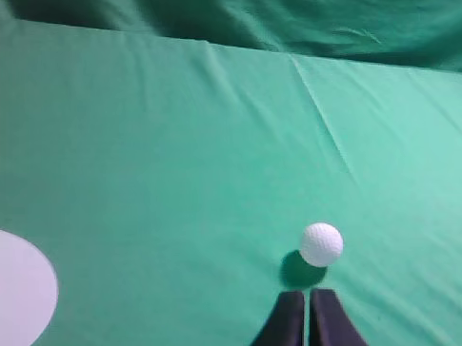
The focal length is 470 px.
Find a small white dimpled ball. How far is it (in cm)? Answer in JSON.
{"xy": [322, 246], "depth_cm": 40.0}
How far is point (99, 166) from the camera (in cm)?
44.1
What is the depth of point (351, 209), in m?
0.498
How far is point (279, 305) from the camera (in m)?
0.106
